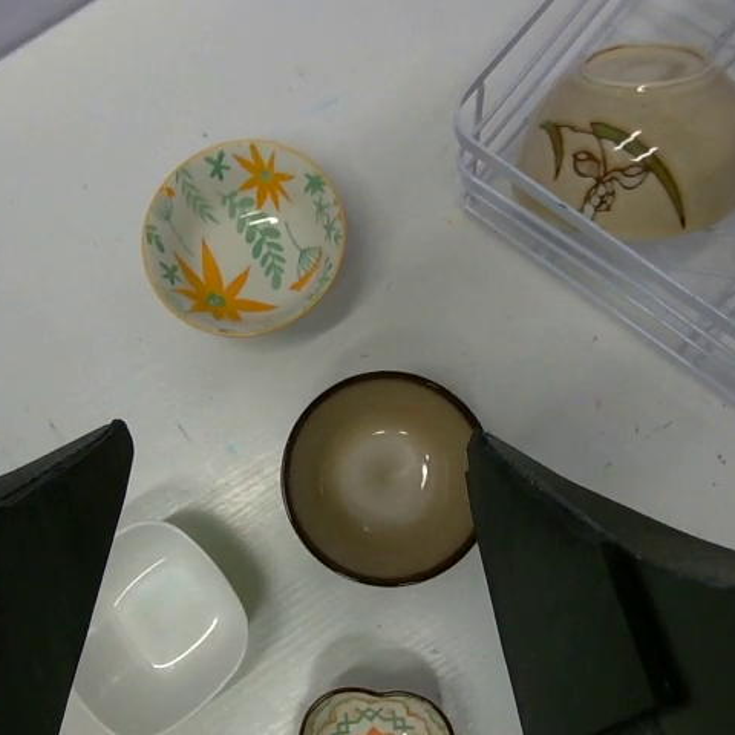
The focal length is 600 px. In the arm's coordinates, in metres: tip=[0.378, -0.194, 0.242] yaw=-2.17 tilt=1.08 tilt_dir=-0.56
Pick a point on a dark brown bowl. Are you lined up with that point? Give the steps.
Dark brown bowl: pixel (375, 498)
Going straight down, the gripper lands at: (333, 472)
Error right in the picture ≈ 0.026 m
Error up in the picture ≈ -0.015 m
Picture right, in the arm's axes = (cos(yaw), sin(yaw)) = (cos(-2.17), sin(-2.17)) = (-0.564, -0.826)
Picture up, in the arm's axes = (-sin(yaw), cos(yaw)) = (0.826, -0.564)
Move = error right × picture right + error up × picture up = 0.026 × (-0.564, -0.826) + (-0.015) × (0.826, -0.564) = (-0.027, -0.013) m
Target = tip + move = (0.378, -0.194) + (-0.027, -0.013) = (0.351, -0.207) m
Distance to move = √((-0.027)² + (-0.013)²) = 0.030 m
Lined up (within 0.02 m)? 0.030 ≥ 0.02, so no
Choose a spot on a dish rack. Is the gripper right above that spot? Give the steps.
Dish rack: pixel (692, 276)
Going straight down, the gripper lands at: (333, 472)
Error right in the picture ≈ 0.229 m
Error up in the picture ≈ 0.127 m
Picture right, in the arm's axes = (cos(yaw), sin(yaw)) = (cos(-2.17), sin(-2.17)) = (-0.564, -0.826)
Picture up, in the arm's axes = (-sin(yaw), cos(yaw)) = (0.826, -0.564)
Move = error right × picture right + error up × picture up = 0.229 × (-0.564, -0.826) + 0.127 × (0.826, -0.564) = (-0.024, -0.261) m
Target = tip + move = (0.378, -0.194) + (-0.024, -0.261) = (0.354, -0.455) m
Distance to move = √((-0.024)² + (-0.261)²) = 0.262 m
Lined up (within 0.02 m)? 0.262 ≥ 0.02, so no
